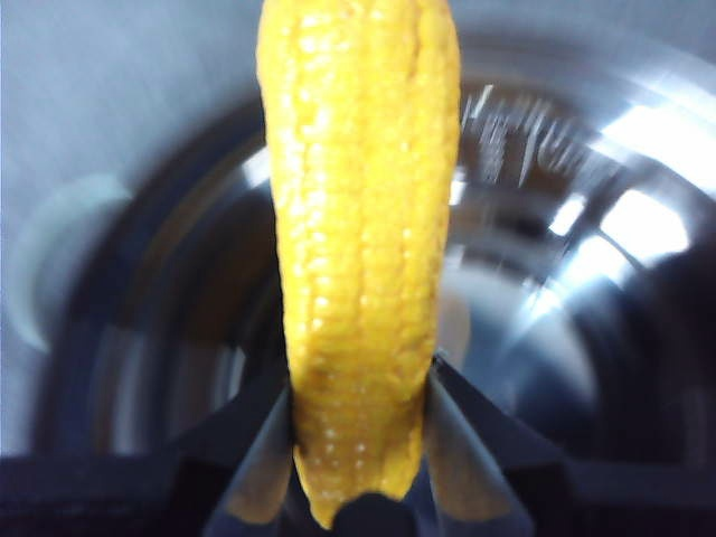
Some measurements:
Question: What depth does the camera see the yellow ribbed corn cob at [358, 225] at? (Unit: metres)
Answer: 0.090 metres.

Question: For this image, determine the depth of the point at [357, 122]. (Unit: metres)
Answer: 0.085 metres.

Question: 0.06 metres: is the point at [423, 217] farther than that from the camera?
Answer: Yes.

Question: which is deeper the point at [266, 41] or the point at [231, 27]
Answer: The point at [231, 27].

